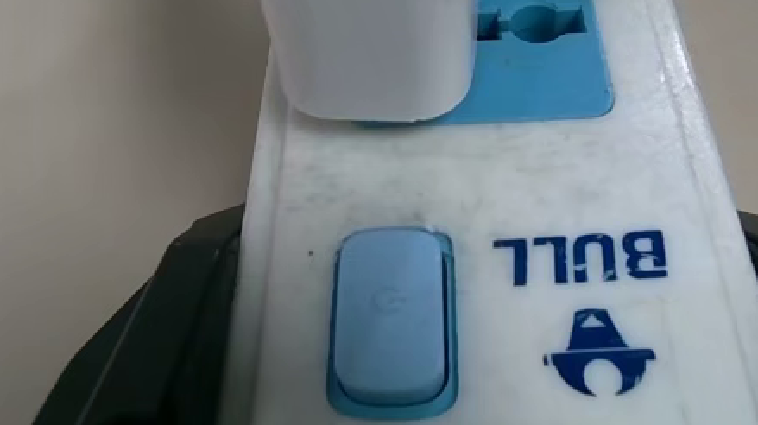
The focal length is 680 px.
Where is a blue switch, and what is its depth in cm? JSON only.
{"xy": [392, 346], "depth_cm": 6.9}
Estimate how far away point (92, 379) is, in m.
0.07
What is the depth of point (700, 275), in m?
0.07
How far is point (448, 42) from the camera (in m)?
0.07
